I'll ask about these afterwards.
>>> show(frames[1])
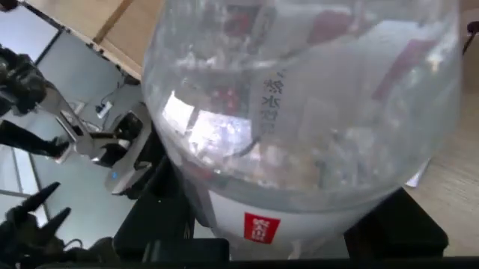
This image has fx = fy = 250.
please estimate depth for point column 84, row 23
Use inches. About 22.8 inches from the camera.
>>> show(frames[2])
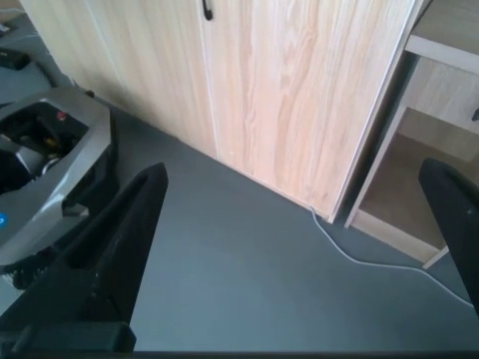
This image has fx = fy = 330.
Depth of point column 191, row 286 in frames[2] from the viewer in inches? Maybe 37.0 inches.
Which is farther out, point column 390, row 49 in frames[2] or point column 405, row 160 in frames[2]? Point column 405, row 160 in frames[2] is further away.
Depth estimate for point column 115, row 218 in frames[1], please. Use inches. The depth is 63.9 inches.
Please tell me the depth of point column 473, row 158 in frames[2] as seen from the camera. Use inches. 35.1 inches, roughly.
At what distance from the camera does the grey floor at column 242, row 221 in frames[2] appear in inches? About 42.0 inches.
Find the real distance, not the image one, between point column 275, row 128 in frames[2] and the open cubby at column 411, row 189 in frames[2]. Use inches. It's about 20.0 inches.
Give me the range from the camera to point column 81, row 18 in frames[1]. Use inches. Around 23.3 inches.
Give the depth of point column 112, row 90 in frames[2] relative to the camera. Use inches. Point column 112, row 90 in frames[2] sits about 44.2 inches away.
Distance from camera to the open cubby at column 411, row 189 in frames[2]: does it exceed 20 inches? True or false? True
